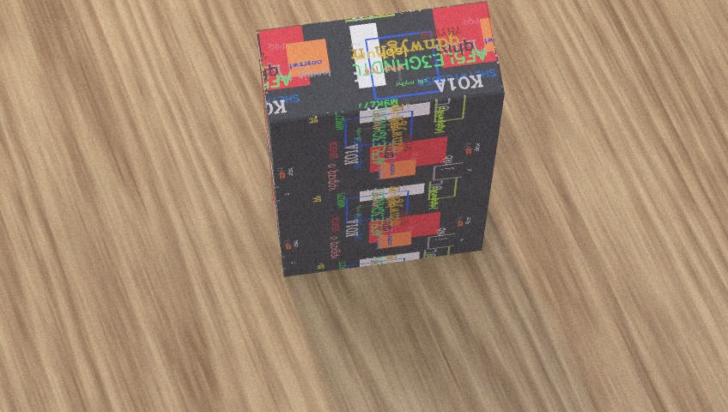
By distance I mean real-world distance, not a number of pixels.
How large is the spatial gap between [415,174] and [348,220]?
0.160 ft

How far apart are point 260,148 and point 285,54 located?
0.561ft

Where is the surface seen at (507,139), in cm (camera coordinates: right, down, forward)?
(6.9, -3.2, 97.7)

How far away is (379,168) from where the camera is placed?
0.85 metres

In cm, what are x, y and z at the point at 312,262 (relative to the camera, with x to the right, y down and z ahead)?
(-2.3, 2.6, 93.6)

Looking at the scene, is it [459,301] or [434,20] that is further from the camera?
[459,301]

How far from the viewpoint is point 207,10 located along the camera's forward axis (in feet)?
3.29

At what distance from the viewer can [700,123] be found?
981mm

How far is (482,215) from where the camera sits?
0.92m

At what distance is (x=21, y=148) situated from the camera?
975 millimetres

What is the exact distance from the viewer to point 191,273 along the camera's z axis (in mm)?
950

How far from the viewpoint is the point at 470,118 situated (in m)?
0.82

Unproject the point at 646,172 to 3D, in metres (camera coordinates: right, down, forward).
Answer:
(0.134, -0.016, 0.971)

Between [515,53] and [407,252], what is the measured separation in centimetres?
12.2

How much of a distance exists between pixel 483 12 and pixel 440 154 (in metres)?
0.07

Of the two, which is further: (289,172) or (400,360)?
(400,360)

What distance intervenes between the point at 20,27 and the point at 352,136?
25.2 cm

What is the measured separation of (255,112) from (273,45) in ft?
0.57

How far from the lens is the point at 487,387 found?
3.045 feet

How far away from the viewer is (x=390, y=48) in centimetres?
80.9
